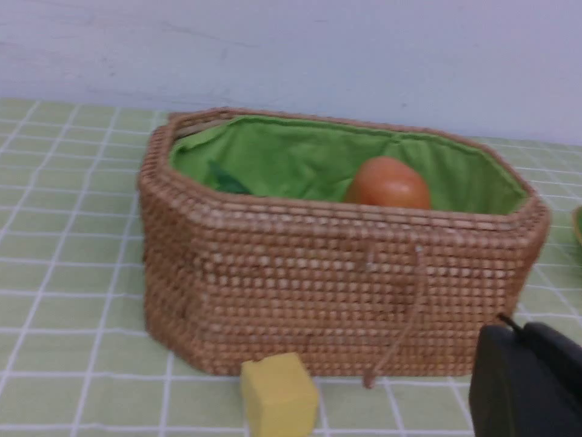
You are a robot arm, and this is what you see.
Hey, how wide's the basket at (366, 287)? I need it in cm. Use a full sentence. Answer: The span of the basket at (366, 287) from edge to edge is 24.1 cm.
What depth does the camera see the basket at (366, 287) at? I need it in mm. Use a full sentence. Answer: From where the picture was taken, the basket at (366, 287) is about 321 mm away.
